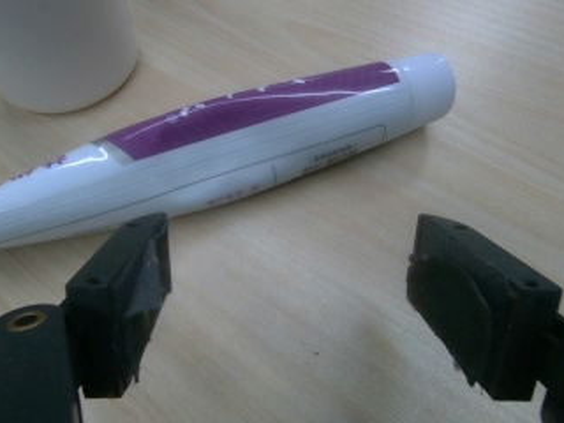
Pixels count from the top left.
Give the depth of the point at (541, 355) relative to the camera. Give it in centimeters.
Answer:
About 7.2 centimeters.
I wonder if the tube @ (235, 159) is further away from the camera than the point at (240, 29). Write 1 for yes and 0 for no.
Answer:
0
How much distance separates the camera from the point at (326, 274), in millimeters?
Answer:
Roughly 135 millimeters from the viewpoint.
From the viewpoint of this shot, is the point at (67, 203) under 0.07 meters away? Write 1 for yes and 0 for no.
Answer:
0
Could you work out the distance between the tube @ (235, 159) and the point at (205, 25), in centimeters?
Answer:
Best guess: 11.0 centimeters.
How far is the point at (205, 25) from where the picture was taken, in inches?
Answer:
Close to 7.9 inches.
